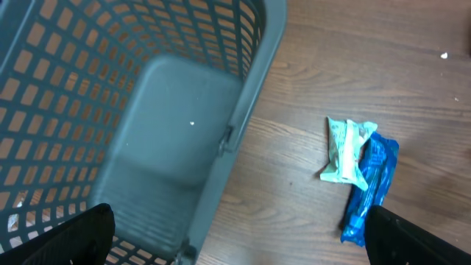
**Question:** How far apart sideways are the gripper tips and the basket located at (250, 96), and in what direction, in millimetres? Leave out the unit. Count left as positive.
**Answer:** -12

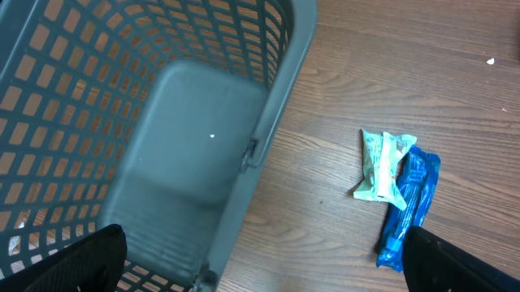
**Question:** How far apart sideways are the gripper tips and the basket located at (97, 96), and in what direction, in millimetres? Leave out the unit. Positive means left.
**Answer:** +235

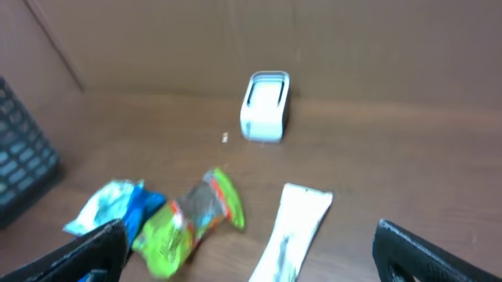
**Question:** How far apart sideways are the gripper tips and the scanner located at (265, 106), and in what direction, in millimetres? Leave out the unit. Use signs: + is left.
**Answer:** -31

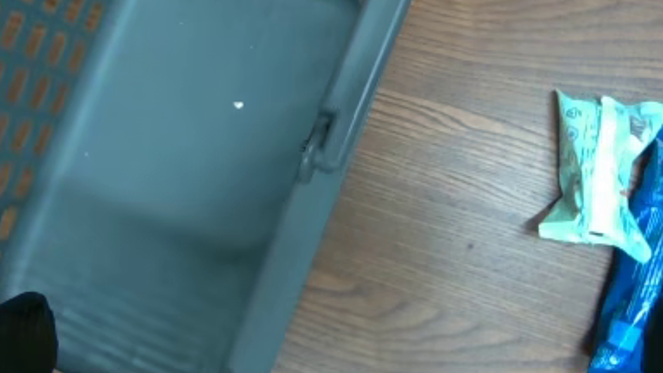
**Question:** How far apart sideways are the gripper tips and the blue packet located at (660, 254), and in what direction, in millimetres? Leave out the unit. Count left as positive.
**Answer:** -231

